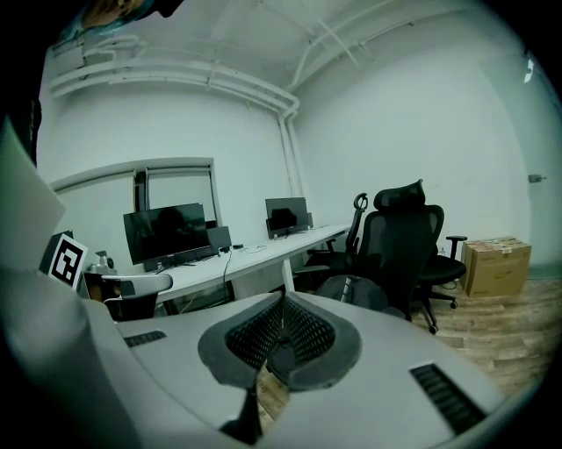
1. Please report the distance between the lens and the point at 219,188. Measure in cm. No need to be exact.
136 centimeters
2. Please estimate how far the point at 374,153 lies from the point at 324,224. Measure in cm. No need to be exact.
126 centimeters
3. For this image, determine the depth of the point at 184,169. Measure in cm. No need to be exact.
127 centimeters
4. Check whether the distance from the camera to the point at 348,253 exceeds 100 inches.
No
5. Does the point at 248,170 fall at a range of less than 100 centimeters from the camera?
No
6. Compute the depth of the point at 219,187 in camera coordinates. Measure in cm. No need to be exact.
137 centimeters
